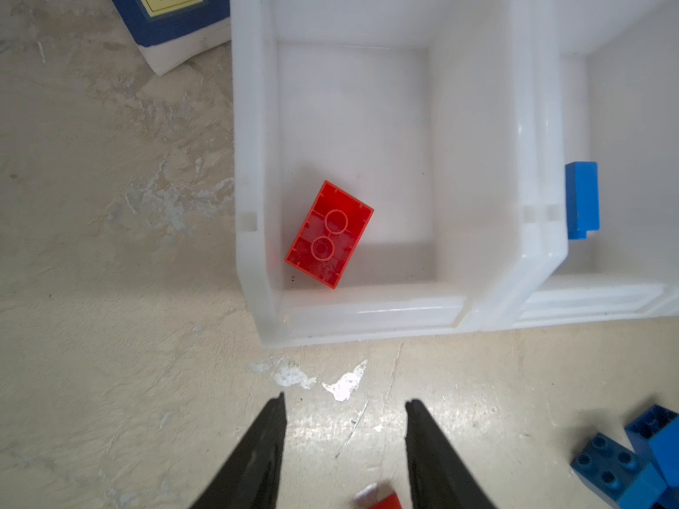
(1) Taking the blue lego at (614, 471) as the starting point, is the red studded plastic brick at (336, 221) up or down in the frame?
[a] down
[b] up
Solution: b
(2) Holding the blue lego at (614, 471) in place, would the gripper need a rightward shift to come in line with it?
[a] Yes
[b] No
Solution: a
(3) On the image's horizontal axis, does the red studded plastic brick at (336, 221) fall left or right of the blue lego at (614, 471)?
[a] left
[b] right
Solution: a
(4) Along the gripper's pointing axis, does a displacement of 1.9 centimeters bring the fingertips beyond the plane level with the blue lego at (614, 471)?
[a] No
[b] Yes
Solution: a
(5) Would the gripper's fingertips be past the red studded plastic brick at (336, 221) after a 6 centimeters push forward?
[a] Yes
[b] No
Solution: b
